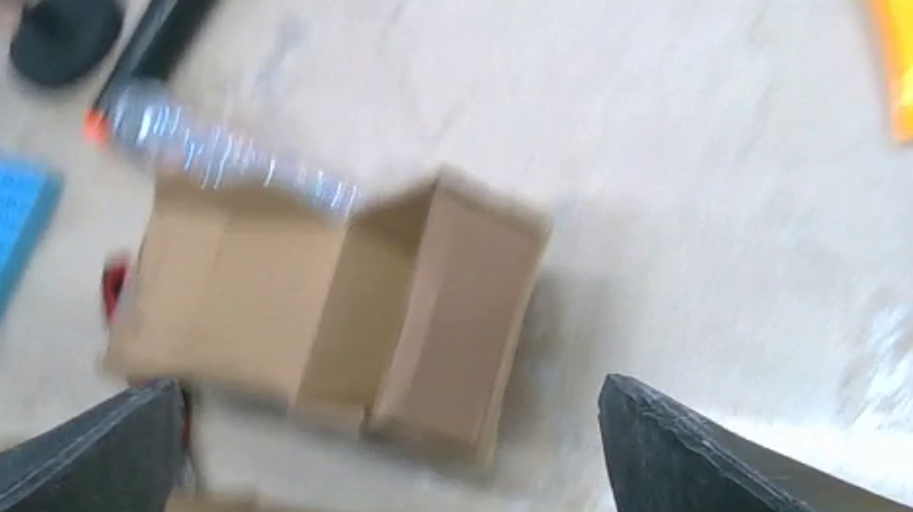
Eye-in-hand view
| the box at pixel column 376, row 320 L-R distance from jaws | left by 1 centimeter |
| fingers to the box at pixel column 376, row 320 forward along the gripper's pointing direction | 18 centimeters |
